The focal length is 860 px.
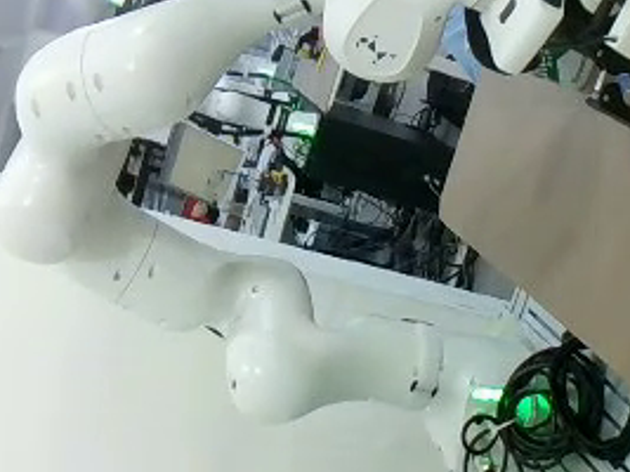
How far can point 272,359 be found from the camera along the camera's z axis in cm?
94.1

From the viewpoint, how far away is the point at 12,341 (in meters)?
1.324

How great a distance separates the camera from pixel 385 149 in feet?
9.093

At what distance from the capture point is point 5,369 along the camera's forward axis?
1331 mm

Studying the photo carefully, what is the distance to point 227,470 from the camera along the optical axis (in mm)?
1390

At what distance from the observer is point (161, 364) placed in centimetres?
135.4

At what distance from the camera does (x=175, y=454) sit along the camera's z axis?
4.521 feet

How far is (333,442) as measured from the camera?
140.2 centimetres

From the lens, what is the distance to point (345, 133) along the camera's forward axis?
275.1cm
